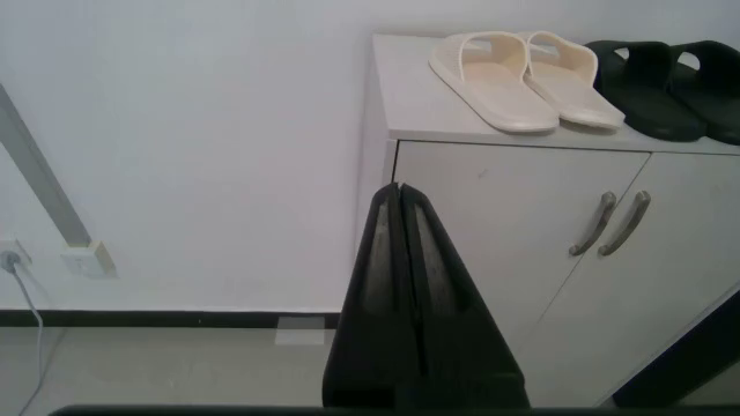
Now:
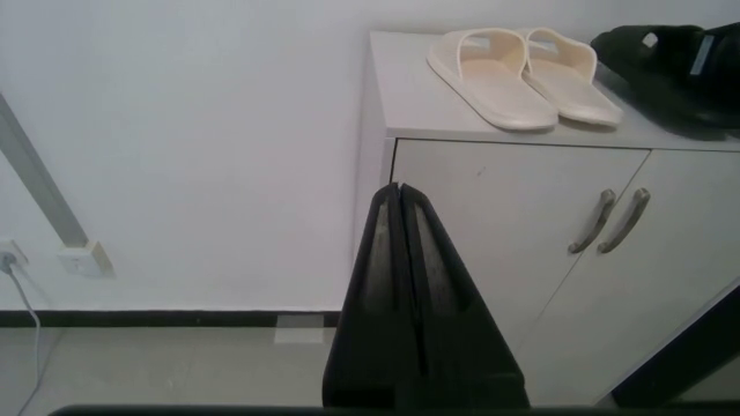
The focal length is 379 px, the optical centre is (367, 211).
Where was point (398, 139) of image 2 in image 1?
[400, 140]
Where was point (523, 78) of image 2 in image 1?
[524, 80]
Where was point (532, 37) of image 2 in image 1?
[533, 40]
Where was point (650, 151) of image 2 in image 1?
[650, 154]
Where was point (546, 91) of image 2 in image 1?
[547, 94]
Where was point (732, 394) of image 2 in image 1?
[734, 399]
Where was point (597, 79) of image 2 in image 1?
[597, 82]
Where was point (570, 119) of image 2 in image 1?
[571, 122]
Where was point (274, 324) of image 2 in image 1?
[275, 325]
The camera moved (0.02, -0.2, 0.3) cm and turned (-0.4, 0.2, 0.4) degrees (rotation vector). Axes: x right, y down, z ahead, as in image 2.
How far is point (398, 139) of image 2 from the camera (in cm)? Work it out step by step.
In image 1: (400, 140)
Lens distortion: small
Corrected for the turn = (400, 140) rotated by (0.4, -0.2, -0.4) degrees = (398, 137)
Disparity in y = 137 − 139 = -2 px, too small to triangulate
Depth ≈ 33.5 cm
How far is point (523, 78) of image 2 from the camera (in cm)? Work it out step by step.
In image 1: (524, 80)
Lens distortion: small
Corrected for the turn = (524, 80) rotated by (0.4, -0.2, -0.4) degrees = (522, 76)
Disparity in y = 76 − 78 = -2 px, too small to triangulate
Depth ≈ 39.7 cm
